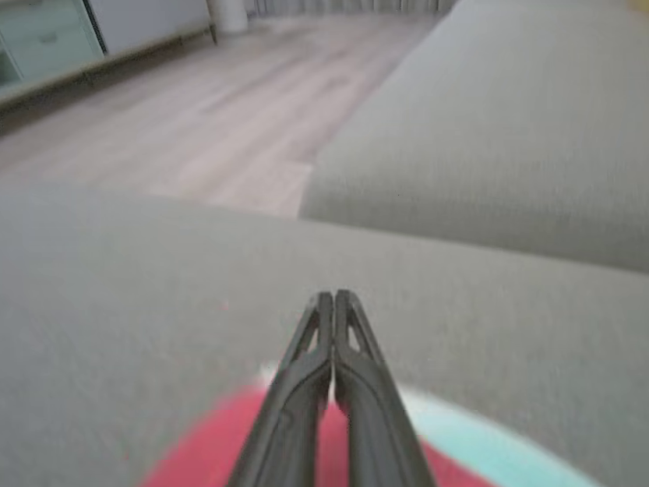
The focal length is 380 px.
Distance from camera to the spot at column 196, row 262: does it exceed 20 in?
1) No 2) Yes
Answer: 1) No
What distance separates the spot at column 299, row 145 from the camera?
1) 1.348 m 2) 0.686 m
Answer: 1) 1.348 m
